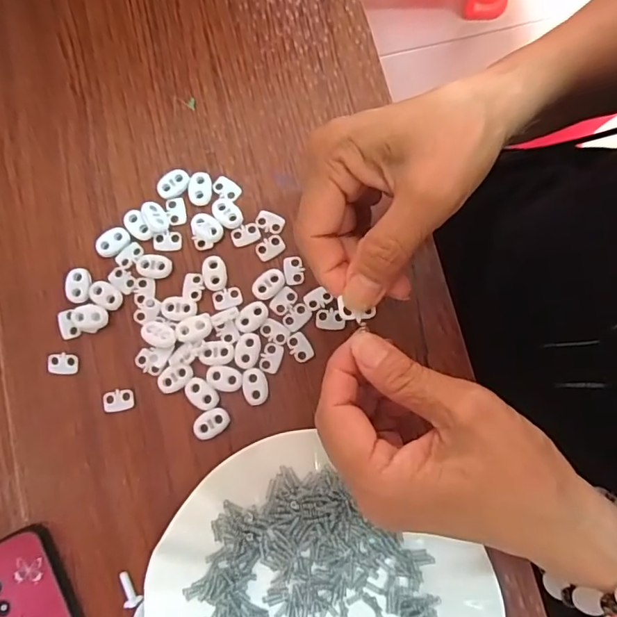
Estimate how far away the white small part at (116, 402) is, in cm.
31.2
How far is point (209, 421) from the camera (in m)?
0.304
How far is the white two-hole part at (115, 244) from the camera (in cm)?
32.8
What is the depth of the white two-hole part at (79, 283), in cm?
32.4
